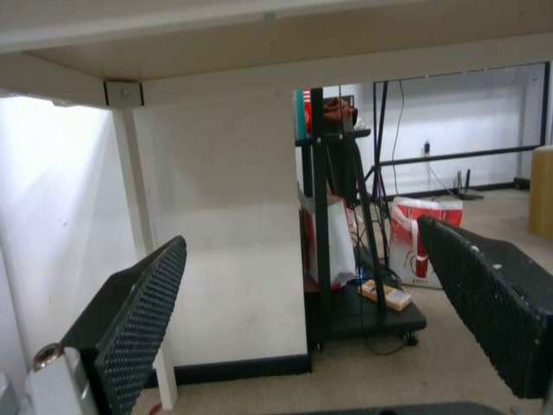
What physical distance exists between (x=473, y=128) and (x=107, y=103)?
3403 mm

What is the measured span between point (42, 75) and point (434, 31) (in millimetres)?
714

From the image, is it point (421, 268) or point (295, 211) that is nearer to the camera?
point (295, 211)

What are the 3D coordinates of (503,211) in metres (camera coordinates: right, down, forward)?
(1.893, -0.018, 2.347)

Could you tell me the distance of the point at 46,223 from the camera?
0.86 m

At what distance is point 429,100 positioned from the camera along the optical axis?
2895mm

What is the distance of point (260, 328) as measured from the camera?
36.32 inches

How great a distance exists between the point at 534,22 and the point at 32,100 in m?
1.26

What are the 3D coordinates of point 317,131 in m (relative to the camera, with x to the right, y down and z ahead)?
(0.131, -0.208, 0.946)

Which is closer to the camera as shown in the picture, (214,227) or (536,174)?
(214,227)

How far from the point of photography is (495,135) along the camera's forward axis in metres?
2.96

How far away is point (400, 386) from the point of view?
2.823 feet

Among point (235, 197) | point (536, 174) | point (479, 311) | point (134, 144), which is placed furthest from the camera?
point (536, 174)

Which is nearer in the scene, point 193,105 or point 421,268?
point 193,105

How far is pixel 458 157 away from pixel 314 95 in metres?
2.66

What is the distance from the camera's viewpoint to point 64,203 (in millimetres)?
852

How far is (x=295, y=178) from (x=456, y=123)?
2848mm

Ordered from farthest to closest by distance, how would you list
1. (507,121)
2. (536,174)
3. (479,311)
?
(507,121) > (536,174) > (479,311)

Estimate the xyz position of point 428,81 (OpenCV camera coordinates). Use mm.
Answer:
(1518, -1008, 2831)

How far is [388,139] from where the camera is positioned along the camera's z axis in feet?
9.63

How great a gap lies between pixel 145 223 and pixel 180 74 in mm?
334

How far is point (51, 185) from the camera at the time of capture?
0.84 metres

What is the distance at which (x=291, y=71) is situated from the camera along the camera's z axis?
68.1cm
